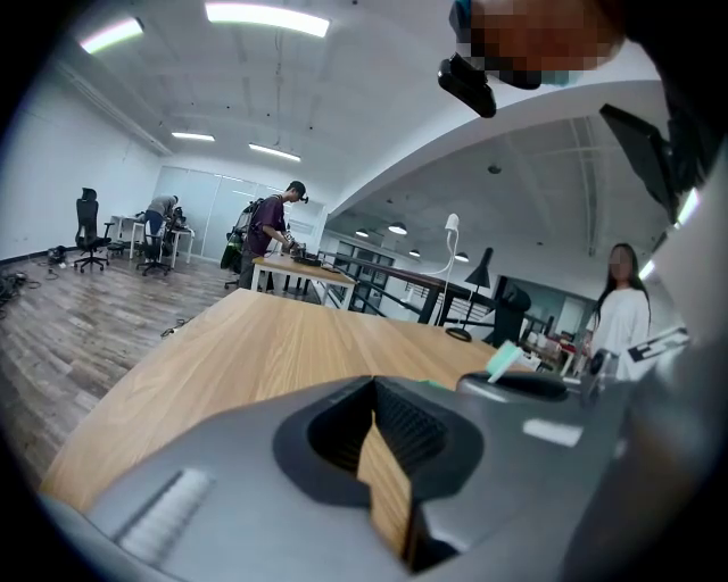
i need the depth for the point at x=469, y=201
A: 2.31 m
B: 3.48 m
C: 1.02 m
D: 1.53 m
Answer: B: 3.48 m
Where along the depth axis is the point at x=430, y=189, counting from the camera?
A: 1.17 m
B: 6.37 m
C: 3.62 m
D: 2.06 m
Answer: C: 3.62 m
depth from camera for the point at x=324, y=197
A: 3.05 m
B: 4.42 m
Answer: B: 4.42 m
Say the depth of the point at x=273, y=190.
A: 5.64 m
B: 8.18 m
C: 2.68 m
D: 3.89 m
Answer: D: 3.89 m
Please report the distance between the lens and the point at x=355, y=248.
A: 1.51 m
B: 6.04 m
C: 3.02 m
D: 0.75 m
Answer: B: 6.04 m
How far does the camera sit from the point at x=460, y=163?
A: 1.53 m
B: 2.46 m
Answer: B: 2.46 m
